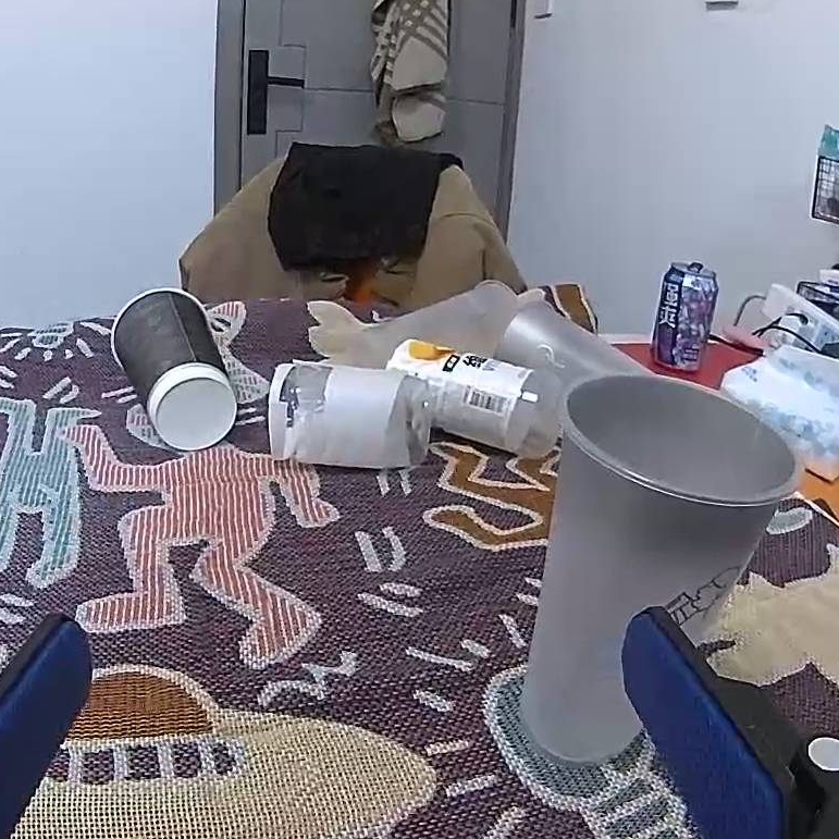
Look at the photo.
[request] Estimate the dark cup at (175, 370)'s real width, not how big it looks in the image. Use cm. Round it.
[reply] The dark cup at (175, 370): about 7cm.
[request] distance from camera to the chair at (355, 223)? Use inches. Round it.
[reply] About 43in from the camera.
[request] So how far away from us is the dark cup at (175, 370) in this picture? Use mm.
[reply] That's 447mm.
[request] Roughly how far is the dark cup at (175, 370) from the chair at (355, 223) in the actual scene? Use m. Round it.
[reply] Close to 0.73m.
